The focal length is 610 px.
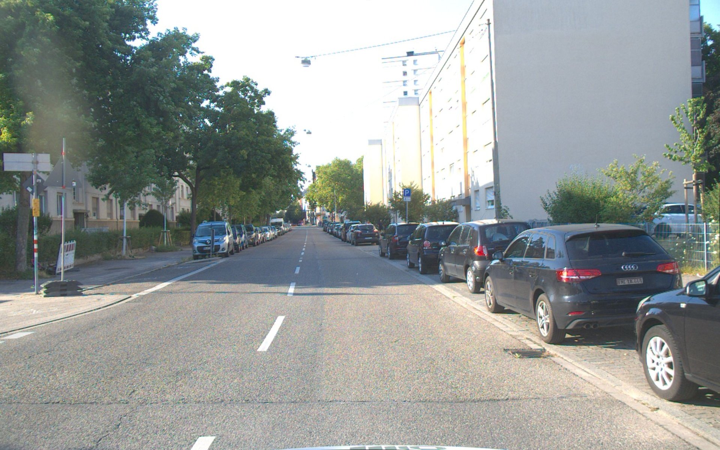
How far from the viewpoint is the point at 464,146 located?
48.5 metres

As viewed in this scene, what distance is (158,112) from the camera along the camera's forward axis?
69.6 feet

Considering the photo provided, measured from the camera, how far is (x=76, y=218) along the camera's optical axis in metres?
46.5

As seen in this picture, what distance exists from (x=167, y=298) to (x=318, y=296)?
3321mm

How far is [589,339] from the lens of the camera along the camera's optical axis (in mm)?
8147

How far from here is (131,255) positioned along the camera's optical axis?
30885 millimetres

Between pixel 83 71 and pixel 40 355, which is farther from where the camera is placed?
pixel 83 71

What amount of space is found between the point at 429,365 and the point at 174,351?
3.19 meters

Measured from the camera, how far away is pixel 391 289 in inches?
588

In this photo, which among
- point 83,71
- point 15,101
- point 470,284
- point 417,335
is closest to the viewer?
point 417,335

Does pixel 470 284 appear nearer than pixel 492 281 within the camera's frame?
No

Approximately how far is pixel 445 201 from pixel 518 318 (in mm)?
49618

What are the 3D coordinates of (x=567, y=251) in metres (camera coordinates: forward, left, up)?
(7.61, -2.53, -0.36)

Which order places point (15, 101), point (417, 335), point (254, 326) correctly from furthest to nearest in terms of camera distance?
point (15, 101), point (254, 326), point (417, 335)

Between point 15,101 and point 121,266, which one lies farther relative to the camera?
point 121,266

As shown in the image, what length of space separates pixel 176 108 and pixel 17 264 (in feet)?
23.2

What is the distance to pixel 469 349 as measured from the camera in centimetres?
768

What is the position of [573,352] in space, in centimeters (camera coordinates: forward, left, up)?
(742, -254, -153)

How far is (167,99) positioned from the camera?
768 inches

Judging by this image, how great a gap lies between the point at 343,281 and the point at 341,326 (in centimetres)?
764

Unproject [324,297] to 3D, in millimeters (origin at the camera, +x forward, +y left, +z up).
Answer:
(13578, 935, -1621)

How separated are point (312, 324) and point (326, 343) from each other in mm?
1679

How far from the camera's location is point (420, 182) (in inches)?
2957
